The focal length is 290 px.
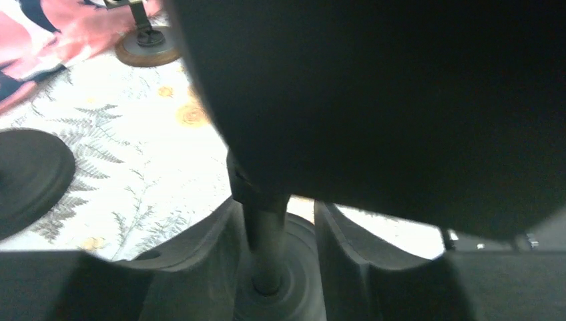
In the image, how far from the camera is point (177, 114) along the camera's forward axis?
0.31 metres

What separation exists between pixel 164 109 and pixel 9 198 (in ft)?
0.49

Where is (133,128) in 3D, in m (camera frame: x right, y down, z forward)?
(-0.154, -0.036, 0.291)

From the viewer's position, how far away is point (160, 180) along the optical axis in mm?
252

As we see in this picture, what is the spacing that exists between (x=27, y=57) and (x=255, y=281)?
1.132 ft

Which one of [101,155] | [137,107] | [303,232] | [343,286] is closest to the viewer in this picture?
[343,286]

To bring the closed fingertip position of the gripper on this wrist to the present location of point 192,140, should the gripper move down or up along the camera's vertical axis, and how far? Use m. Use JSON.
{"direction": "up", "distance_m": 0.041}

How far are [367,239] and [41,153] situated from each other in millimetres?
288

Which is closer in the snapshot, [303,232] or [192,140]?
[303,232]

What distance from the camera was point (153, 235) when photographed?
22.1cm

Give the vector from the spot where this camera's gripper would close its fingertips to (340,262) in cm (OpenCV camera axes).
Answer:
(1.8, 0.9, -7.0)

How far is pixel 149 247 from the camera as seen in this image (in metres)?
0.21

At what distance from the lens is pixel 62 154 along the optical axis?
9.93 inches

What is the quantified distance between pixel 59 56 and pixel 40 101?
0.195ft

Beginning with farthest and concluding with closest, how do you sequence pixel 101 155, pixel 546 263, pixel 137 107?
pixel 137 107, pixel 101 155, pixel 546 263

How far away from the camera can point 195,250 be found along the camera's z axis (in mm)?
78

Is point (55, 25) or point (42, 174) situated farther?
point (55, 25)

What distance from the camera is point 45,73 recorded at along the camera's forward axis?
1.049ft

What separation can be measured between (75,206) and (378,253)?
251 mm

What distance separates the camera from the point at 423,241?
227 mm

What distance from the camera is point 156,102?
317 mm

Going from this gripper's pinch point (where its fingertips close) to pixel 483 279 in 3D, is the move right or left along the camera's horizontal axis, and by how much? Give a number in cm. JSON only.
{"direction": "right", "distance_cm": 2.5}

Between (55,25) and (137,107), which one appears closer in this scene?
(137,107)

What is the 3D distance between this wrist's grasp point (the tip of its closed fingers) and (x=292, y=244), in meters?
0.08

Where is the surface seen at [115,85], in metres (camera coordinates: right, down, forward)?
(-0.198, -0.092, 0.333)

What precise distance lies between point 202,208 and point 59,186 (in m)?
0.12

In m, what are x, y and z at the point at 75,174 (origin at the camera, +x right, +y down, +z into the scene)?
(-0.186, 0.009, 0.253)
